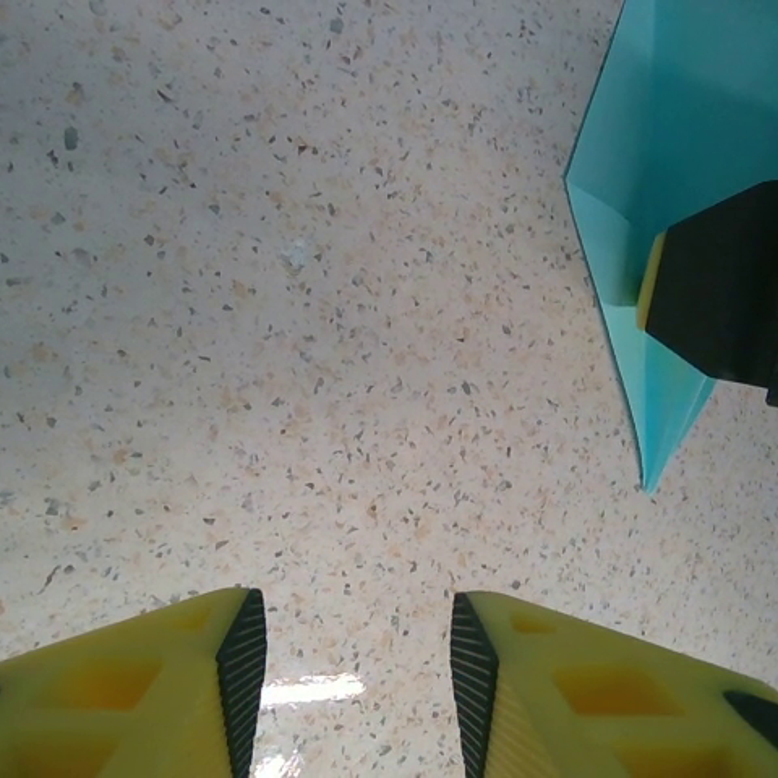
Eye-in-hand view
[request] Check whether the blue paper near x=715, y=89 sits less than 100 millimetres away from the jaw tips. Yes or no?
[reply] No.
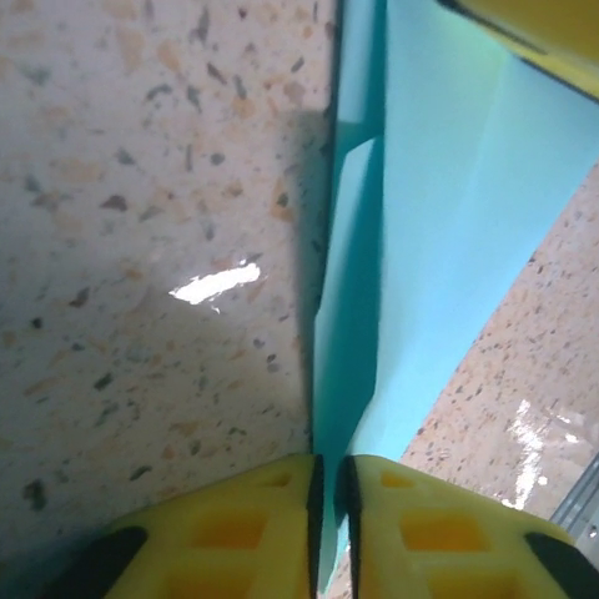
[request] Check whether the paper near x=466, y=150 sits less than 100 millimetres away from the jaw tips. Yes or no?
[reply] Yes.
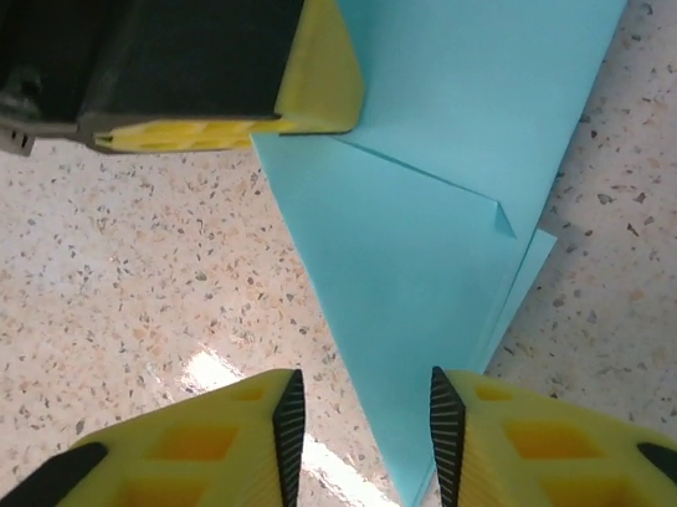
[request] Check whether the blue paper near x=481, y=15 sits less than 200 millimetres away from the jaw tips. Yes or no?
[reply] Yes.
